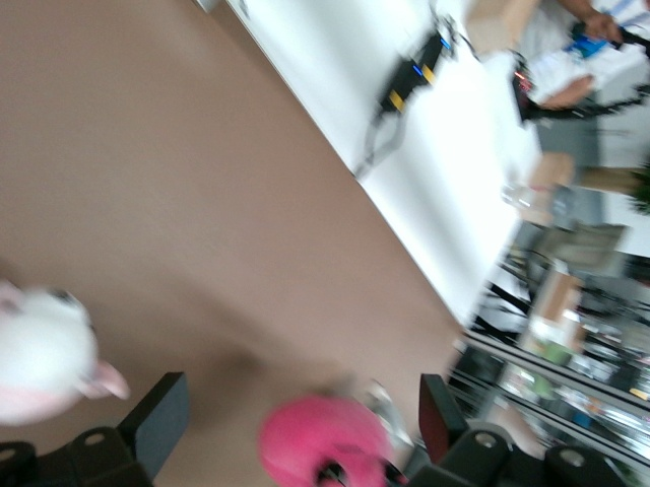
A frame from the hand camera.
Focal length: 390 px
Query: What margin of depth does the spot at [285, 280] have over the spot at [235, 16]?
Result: ~6.7 inches
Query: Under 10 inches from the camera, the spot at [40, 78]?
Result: Nope
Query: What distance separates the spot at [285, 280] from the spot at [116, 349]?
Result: ~11.1 inches
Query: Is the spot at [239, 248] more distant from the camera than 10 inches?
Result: Yep
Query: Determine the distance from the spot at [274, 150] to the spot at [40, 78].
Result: ~11.9 inches
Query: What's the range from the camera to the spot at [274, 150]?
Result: ~24.2 inches
